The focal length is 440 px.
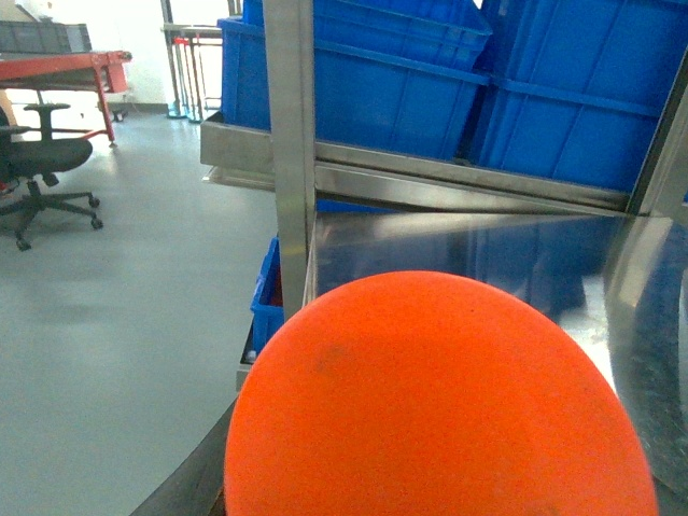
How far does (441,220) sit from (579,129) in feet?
1.00

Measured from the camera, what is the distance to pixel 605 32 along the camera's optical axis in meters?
0.68

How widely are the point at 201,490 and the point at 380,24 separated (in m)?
0.79

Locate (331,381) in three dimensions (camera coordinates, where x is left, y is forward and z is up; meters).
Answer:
(0.002, 0.065, -0.019)

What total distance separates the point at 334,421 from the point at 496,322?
0.03 m

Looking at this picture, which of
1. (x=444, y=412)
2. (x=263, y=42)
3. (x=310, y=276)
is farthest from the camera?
(x=263, y=42)

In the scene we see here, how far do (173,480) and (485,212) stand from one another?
746 millimetres

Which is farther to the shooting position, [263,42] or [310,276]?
[263,42]

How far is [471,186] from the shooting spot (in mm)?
765

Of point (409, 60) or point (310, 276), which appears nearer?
point (310, 276)

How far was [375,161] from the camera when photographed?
0.75m

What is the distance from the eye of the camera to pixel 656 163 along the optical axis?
2.309 ft

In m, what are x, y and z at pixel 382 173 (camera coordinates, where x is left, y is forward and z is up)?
(-0.066, 0.736, 0.143)

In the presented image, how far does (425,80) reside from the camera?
2.507 feet

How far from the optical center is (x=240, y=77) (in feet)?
2.40

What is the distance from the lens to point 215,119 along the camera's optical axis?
0.75 metres

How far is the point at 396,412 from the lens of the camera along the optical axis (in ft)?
0.20

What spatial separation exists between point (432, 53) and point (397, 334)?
2.578 ft

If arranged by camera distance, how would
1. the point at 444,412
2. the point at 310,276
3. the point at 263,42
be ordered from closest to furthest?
the point at 444,412, the point at 310,276, the point at 263,42

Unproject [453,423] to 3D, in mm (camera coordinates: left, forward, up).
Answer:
(-15, 60, -23)

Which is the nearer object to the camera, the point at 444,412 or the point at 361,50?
the point at 444,412

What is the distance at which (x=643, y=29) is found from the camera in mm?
675
